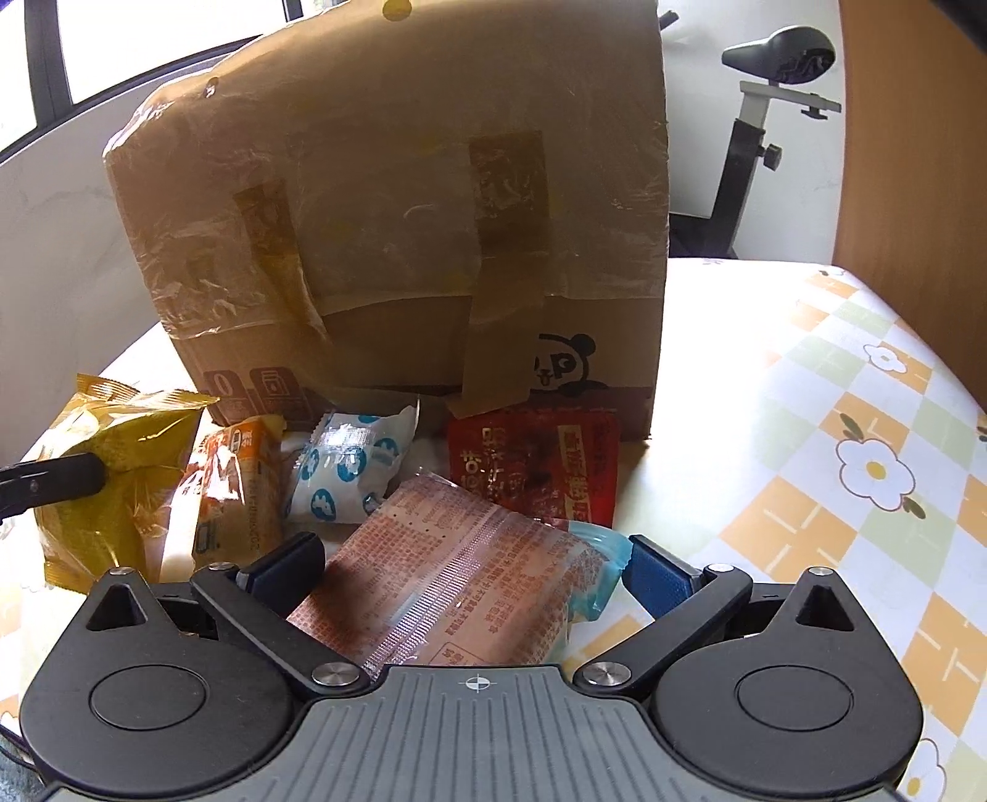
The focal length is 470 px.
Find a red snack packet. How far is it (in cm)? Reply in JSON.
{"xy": [540, 463], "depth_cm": 21.8}
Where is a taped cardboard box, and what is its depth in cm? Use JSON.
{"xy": [392, 202], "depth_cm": 17.0}
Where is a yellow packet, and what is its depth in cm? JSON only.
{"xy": [142, 435], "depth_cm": 16.1}
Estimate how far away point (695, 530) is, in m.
0.188
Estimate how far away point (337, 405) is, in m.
0.249
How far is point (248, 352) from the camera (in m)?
0.244
